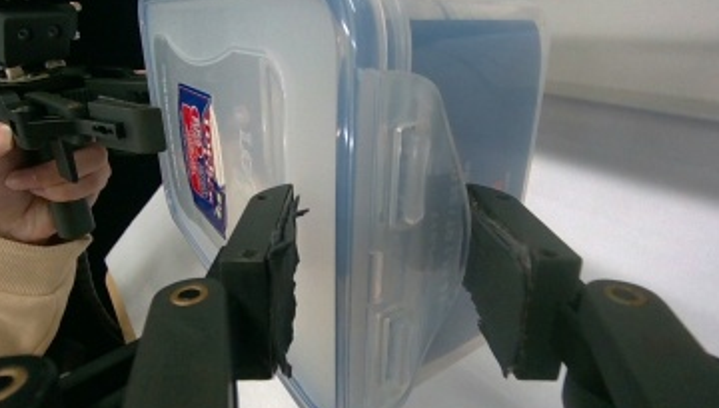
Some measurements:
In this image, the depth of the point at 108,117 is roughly 213 mm.
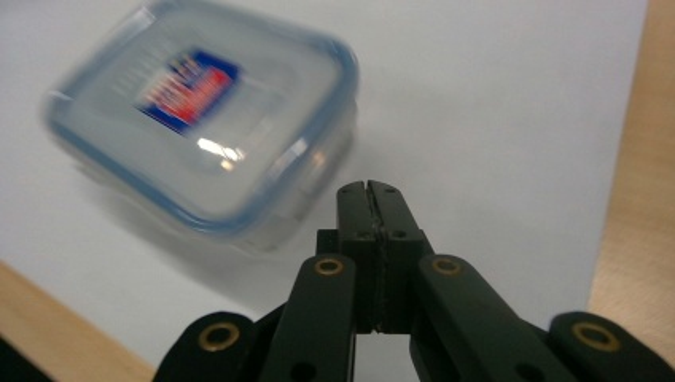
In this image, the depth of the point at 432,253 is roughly 80 mm.
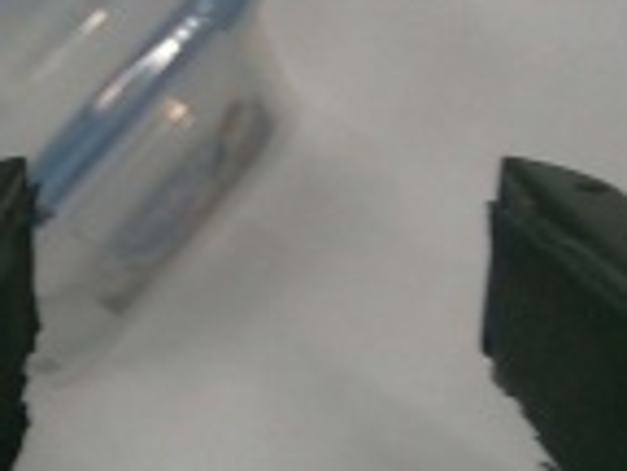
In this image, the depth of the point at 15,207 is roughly 90 mm.
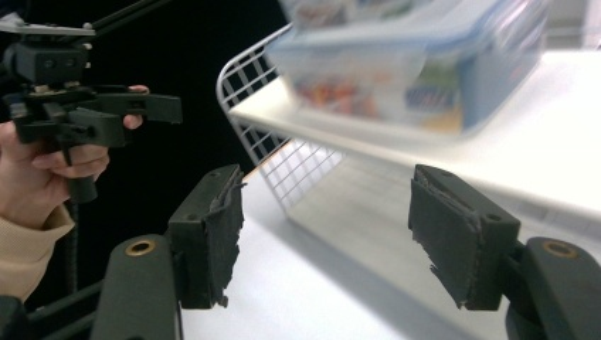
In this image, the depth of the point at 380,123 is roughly 227 mm.
